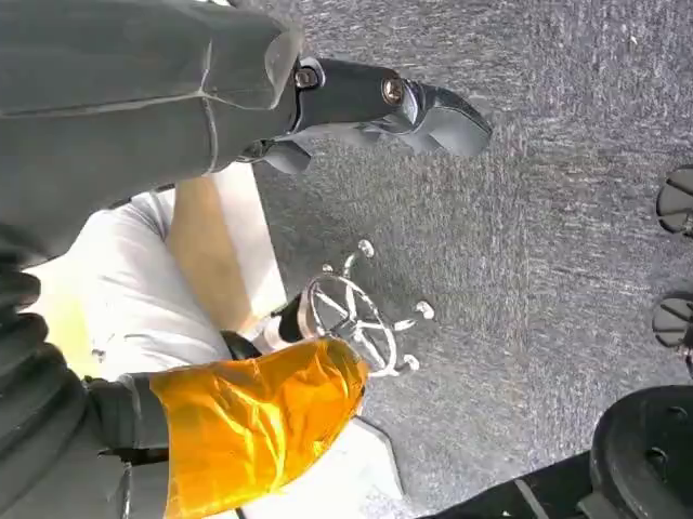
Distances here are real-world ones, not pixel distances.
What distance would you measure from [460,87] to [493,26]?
118 millimetres

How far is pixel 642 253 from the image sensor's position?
0.73 m

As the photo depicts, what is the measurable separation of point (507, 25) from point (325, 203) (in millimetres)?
708

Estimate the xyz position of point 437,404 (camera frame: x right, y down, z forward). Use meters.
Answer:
(0.278, 0.443, 1.396)

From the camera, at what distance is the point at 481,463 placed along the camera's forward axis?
1.38 metres

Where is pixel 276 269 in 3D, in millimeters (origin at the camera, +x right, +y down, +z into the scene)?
(-259, 39, 1745)

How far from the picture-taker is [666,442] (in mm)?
230

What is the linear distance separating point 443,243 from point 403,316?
12.61 inches

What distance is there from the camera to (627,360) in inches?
33.29

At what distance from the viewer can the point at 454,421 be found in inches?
54.13

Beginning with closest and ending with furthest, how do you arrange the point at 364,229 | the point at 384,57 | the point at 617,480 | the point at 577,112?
1. the point at 617,480
2. the point at 577,112
3. the point at 384,57
4. the point at 364,229

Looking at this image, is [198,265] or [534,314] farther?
[198,265]

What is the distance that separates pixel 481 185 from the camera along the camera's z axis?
0.90 m

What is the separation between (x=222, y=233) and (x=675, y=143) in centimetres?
127.2

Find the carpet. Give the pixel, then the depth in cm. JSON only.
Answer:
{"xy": [548, 217], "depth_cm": 82.7}

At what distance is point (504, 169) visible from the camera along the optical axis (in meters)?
0.85

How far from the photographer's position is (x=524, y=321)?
985mm

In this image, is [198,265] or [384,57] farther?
[198,265]
